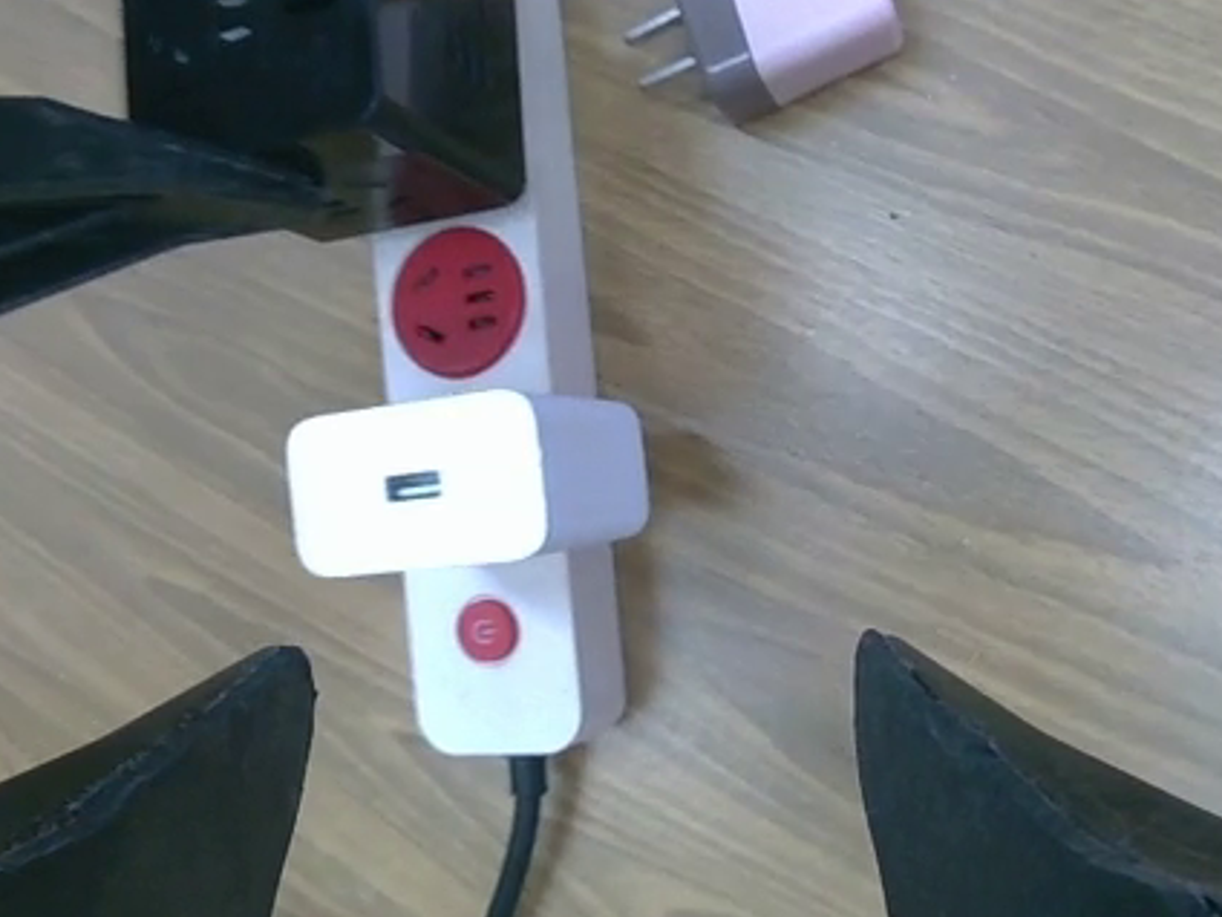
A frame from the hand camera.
1. Which sideways nudge to the pink adapter at x=782, y=7 is the risky one with the white power strip at x=514, y=641 nearby, right or left from the camera's view?
A: left
B: right
A
2. Which way would a fan aimed from the pink adapter at x=782, y=7 at the white power strip at x=514, y=641 push the air, right or left as seen by the camera?
A: left
B: right
A
3. If a waterline drawn on the image rose steadily from its bottom edge, which of the pink adapter at x=782, y=7 or the white power strip at x=514, y=641 would it reach first?
A: the pink adapter
B: the white power strip
B
4. After applying np.flipud to the image, which would appear lower, the white power strip at x=514, y=641 or the white charger at x=482, y=480?
A: the white power strip
B: the white charger
B
